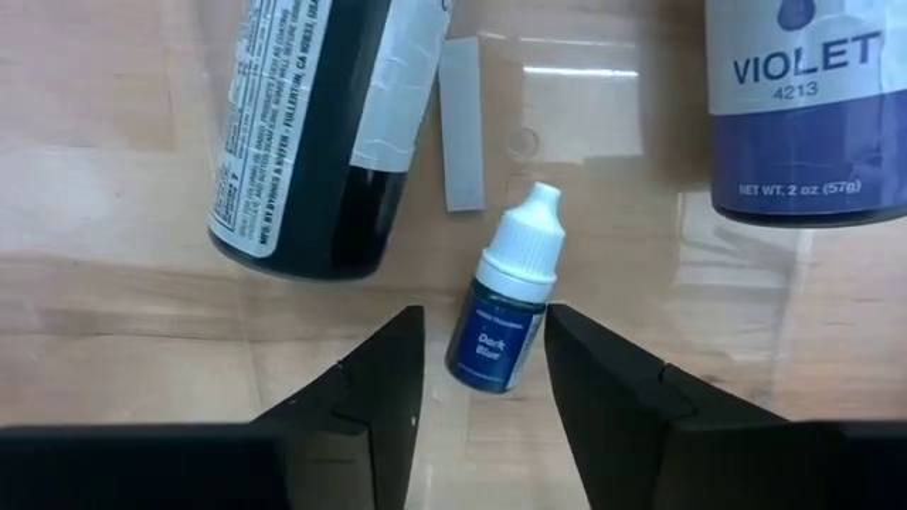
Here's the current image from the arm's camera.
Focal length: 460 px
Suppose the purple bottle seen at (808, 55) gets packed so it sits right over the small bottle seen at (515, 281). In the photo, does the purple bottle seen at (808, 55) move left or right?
left
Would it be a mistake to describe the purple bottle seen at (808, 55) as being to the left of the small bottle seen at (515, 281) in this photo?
yes
